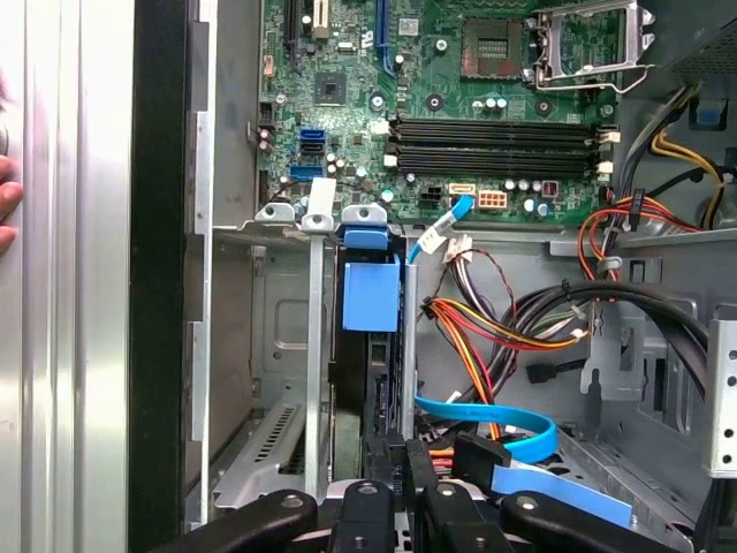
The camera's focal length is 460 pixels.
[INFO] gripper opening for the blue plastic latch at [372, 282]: 0.021 m
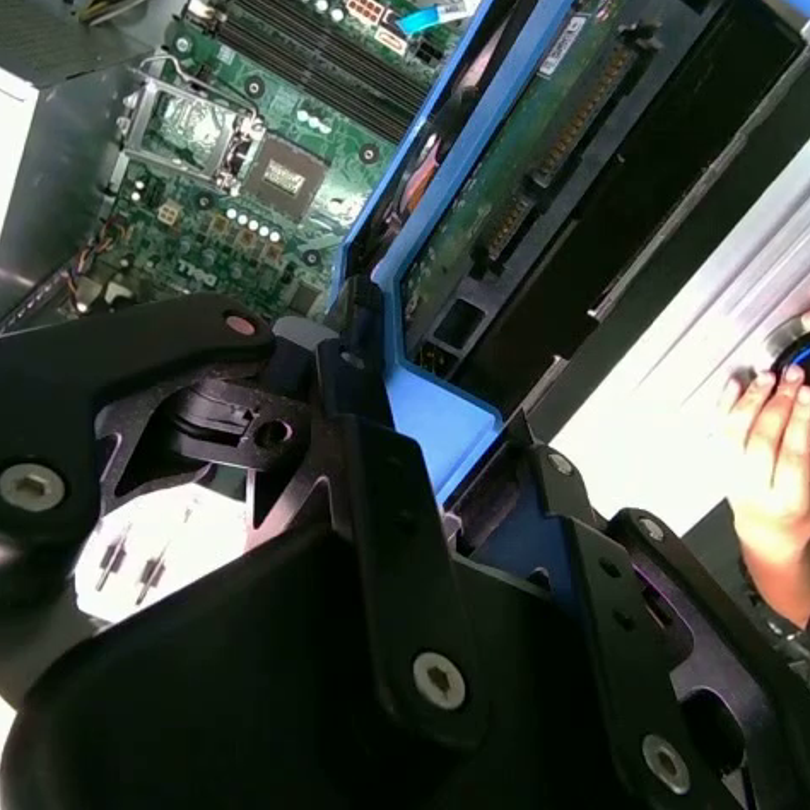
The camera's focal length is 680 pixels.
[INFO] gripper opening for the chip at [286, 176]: 0.040 m
